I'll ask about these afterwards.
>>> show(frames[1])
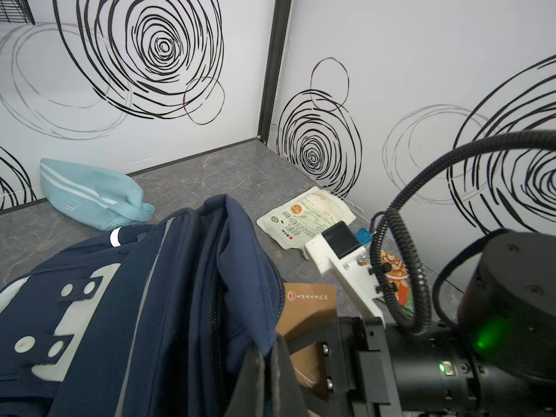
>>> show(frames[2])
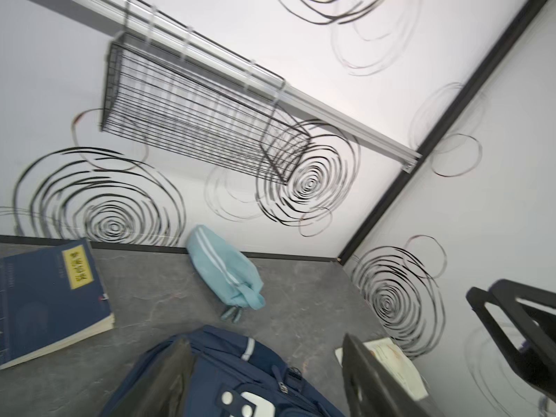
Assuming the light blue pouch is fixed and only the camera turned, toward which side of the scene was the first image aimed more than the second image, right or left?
right

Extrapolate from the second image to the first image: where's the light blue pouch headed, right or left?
left

